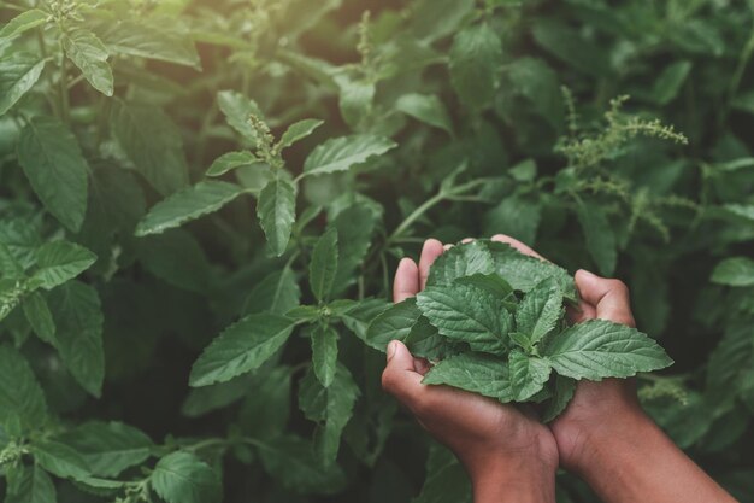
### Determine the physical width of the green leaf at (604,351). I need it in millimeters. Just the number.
31

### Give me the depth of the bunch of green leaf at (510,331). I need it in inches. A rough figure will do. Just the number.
27

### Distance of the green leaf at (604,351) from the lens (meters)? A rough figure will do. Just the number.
0.67

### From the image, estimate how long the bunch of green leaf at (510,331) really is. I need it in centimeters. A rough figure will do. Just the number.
15

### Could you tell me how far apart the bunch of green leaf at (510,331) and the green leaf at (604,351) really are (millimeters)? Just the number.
54

